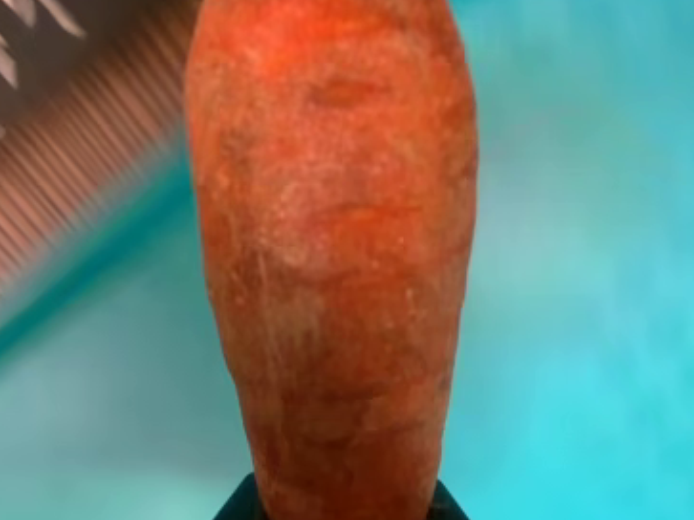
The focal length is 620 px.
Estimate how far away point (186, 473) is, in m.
0.175
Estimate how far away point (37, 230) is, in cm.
15.8
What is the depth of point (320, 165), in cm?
6.3
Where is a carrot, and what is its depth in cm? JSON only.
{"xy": [331, 121], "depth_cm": 6.3}
